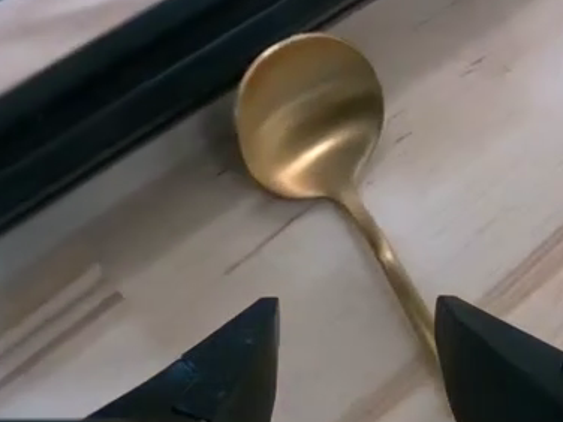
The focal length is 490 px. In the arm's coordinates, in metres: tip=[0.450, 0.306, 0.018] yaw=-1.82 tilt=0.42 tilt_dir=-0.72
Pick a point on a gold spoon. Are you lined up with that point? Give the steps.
Gold spoon: pixel (322, 142)
Going straight down, the gripper lands at: (342, 310)
Offset right in the picture ≈ -0.008 m
Offset up in the picture ≈ 0.040 m
Picture right, in the arm's axes = (cos(yaw), sin(yaw)) = (cos(-1.82), sin(-1.82)) = (-0.247, -0.969)
Picture up, in the arm's axes = (-sin(yaw), cos(yaw)) = (0.969, -0.247)
Move = offset right × picture right + offset up × picture up = -0.008 × (-0.247, -0.969) + 0.040 × (0.969, -0.247) = (0.041, -0.002) m
Goal = tip + move = (0.450, 0.306) + (0.041, -0.002) = (0.491, 0.304) m
Length of the move = √(0.041² + (-0.002)²) = 0.041 m
Lined up (within 0.02 m)? 0.041 ≥ 0.02, so no
